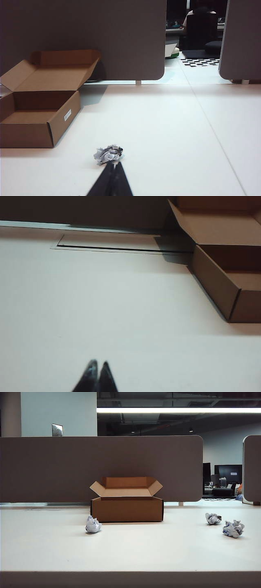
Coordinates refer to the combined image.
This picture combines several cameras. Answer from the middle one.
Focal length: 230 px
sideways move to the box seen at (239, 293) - 18 centimetres to the right
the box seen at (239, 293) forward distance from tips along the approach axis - 22 centimetres
